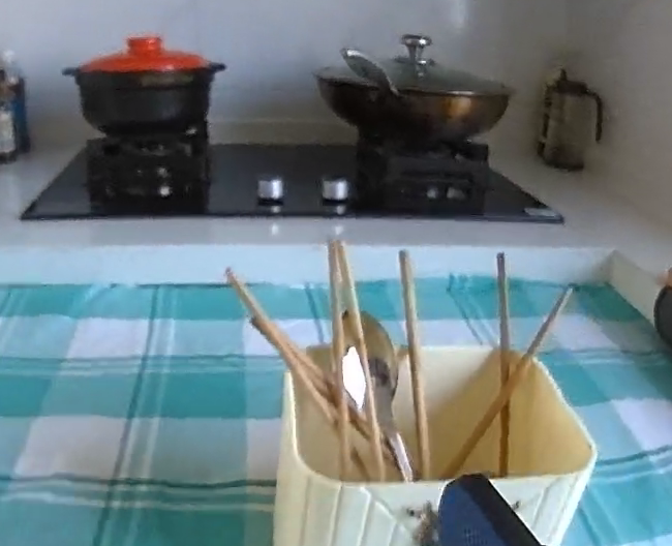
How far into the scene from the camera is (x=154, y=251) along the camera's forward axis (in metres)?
0.70

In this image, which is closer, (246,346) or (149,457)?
(149,457)

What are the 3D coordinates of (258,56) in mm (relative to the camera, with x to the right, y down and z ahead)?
(-135, -420, 1187)

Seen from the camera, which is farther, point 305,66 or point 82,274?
point 305,66

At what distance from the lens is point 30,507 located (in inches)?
15.05

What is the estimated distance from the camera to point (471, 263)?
2.537ft

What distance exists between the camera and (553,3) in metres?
1.23

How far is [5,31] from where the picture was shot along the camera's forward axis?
106.0 cm

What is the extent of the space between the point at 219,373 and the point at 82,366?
13.0cm

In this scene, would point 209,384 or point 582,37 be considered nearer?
point 209,384

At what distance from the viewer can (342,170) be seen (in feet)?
3.41

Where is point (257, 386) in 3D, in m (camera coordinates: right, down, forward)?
(-0.068, 0.100, 0.557)

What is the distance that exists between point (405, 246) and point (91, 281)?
0.37 meters

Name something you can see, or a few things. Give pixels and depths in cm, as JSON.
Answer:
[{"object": "metal spoon", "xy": [380, 364], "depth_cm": 37.6}, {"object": "cream utensil holder", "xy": [424, 499], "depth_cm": 28.0}, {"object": "checked tablecloth", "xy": [69, 437], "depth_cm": 46.0}]

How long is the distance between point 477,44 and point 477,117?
15.93 inches

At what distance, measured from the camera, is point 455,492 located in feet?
0.36

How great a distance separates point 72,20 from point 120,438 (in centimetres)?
93.6

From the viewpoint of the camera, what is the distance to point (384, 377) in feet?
1.23
